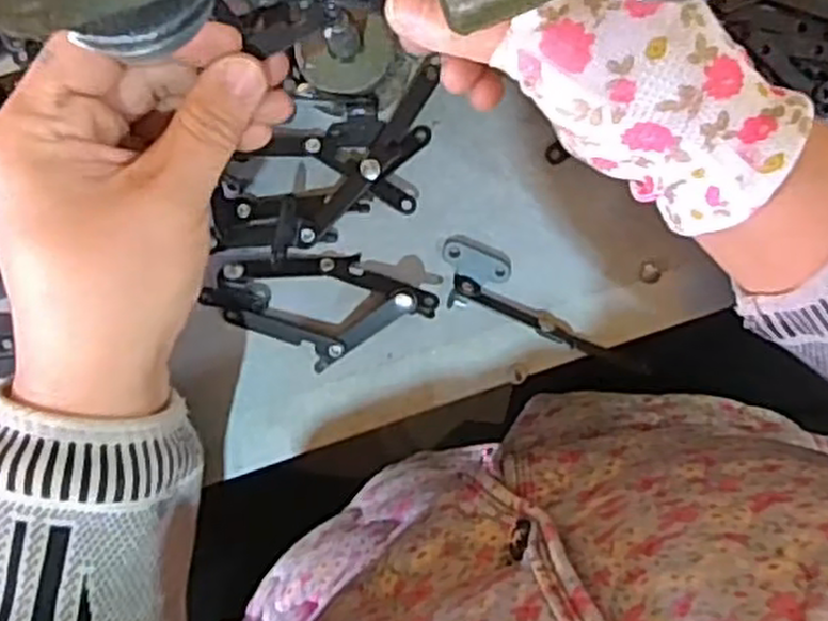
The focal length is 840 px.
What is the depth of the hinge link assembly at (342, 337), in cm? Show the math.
Edges: (201, 295), (439, 303)
Actual size ≈ 9.7 cm
Apparent size = sqrt((439 - 201)^2 + (303 - 295)^2) = 238 px
Depth = focal length * actual size / apparent size = 840 * 9.7 / 238 = 34.2 cm
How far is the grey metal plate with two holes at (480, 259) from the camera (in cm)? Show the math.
Edges: (441, 247), (510, 276)
Actual size ≈ 3.2 cm
Apparent size = sqrt((510 - 441)^2 + (276 - 247)^2) = 75 px
Depth = focal length * actual size / apparent size = 840 * 3.2 / 75 = 35.8 cm
